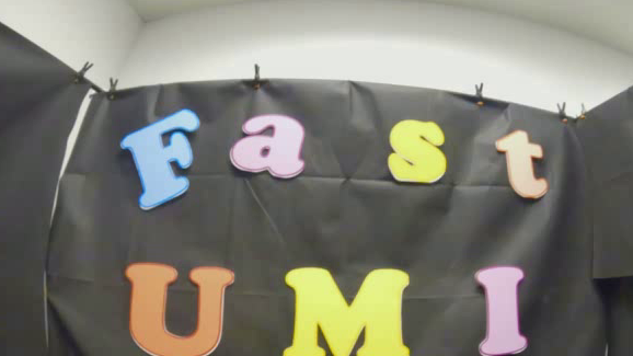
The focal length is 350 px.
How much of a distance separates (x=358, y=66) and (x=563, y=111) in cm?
92.9

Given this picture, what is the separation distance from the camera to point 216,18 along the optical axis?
1.82 m

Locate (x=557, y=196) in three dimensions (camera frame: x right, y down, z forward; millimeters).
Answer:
(852, 22, 1045)

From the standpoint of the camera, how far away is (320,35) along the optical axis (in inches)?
65.08

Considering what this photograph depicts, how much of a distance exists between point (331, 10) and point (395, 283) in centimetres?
168.5

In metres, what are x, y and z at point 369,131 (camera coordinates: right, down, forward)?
(0.172, -0.180, 1.157)

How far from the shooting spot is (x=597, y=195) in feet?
3.39

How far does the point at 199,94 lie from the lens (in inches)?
47.46

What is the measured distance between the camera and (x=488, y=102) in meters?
1.29

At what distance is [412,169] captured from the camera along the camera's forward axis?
110.5 cm

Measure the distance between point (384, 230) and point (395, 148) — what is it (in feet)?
1.06

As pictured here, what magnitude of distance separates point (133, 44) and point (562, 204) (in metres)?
2.33

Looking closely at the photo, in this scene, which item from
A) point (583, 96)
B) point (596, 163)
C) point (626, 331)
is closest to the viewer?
point (626, 331)

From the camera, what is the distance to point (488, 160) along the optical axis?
1.13 meters

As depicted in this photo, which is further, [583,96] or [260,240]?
[583,96]

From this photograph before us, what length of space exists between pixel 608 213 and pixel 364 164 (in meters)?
0.93

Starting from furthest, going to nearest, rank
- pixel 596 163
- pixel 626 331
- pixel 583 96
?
pixel 583 96
pixel 596 163
pixel 626 331

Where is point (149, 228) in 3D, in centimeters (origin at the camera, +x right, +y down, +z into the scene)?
(-49.8, 14.7, 95.8)

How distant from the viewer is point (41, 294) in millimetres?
767

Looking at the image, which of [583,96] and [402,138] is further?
[583,96]

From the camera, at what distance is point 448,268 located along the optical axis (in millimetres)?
950

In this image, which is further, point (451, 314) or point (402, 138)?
point (402, 138)

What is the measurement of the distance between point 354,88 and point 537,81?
1021 mm
